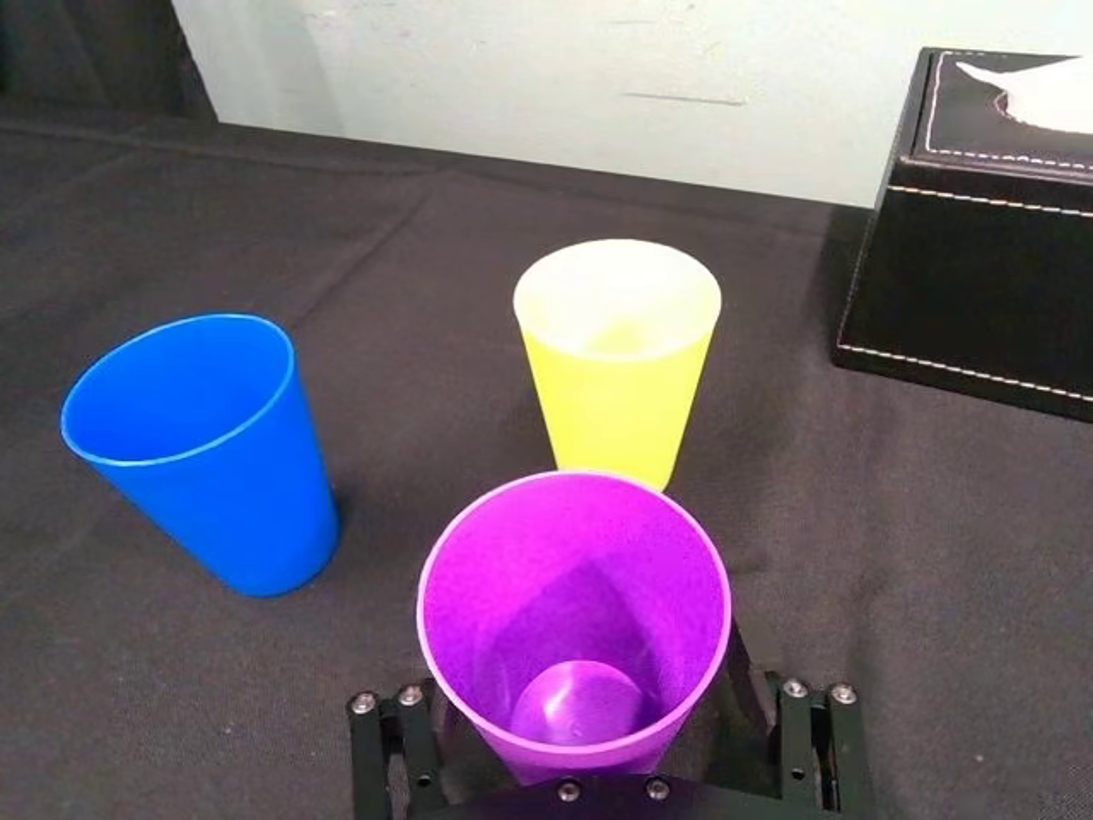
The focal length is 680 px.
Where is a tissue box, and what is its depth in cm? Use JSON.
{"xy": [991, 224], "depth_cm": 23.3}
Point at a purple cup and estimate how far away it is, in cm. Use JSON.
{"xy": [576, 634], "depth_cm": 19.8}
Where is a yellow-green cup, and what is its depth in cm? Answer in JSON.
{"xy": [615, 359], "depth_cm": 18.6}
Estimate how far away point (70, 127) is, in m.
0.563
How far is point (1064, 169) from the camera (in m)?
0.221
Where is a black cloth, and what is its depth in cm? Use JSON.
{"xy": [173, 685], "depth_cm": 21.3}
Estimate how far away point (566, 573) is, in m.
0.180
